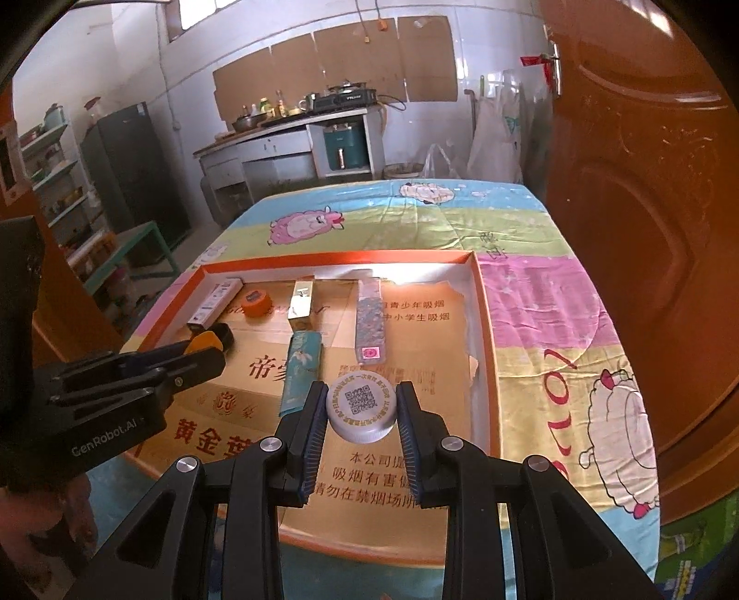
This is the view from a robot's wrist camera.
In the actual world, the teal box located at (300, 369) is how far from the surface at (245, 93)?
(A) 108.0 centimetres (B) 235.1 centimetres
B

What's the spatial distance between the surface at (503, 332) and the QR code located at (360, 405)?
(A) 14.7 centimetres (B) 22.1 centimetres
A

Is the camera more than 100 centimetres away from the surface at (245, 93)?
(A) No (B) Yes
B

Give the depth of the surface at (488, 537) relative to the camera.
(A) 8.9 centimetres (B) 4.2 centimetres
B

